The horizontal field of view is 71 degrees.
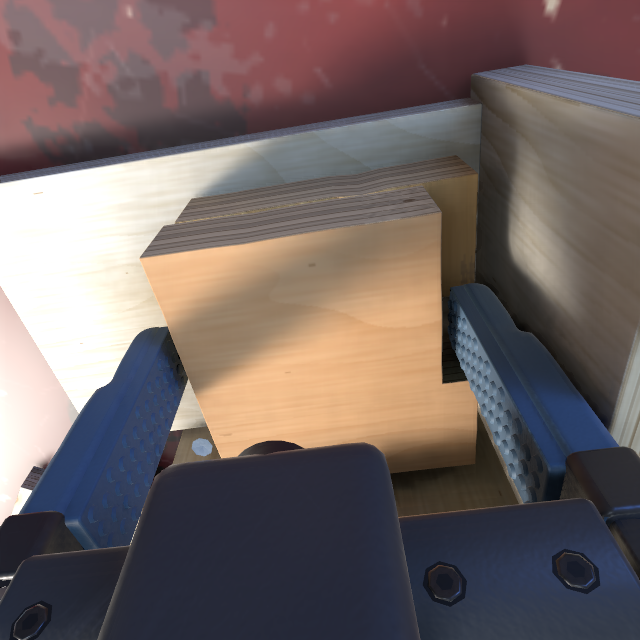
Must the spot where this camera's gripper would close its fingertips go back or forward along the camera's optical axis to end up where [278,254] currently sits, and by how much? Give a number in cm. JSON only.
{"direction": "back", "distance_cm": 2.8}

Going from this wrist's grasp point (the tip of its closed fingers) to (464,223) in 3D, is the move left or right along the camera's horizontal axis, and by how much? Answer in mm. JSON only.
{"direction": "right", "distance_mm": 40}

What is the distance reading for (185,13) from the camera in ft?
0.388

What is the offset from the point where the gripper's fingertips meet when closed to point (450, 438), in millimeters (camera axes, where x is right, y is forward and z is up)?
(41, 5, -32)

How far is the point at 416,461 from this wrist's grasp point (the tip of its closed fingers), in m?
0.052

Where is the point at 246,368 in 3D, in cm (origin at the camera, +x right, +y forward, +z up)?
(-1.9, 11.7, -1.3)

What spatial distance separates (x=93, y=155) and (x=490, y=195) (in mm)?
119

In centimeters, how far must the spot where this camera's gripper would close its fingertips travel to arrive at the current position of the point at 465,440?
5.6

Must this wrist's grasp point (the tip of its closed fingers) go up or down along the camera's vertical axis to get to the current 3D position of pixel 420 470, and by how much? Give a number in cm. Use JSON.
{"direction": "down", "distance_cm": 4.8}

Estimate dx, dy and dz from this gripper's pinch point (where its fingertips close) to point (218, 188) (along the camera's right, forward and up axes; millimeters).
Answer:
(-28, 3, 42)

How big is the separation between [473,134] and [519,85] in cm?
2.6

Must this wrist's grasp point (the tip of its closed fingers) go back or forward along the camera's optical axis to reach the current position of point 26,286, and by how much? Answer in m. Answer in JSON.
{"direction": "forward", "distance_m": 0.020}

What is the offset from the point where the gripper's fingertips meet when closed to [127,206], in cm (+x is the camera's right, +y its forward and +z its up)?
(-5.5, 0.6, 3.7)

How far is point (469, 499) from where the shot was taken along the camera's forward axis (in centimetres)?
14.0

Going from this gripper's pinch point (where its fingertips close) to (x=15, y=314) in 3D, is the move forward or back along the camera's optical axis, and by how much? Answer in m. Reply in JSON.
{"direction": "forward", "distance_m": 0.039}

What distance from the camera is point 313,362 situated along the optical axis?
0.382 ft

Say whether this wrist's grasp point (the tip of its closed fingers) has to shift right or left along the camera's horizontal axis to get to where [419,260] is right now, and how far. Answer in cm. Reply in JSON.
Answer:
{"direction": "right", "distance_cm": 2.5}

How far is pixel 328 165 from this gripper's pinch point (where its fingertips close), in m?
0.048

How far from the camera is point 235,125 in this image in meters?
0.133
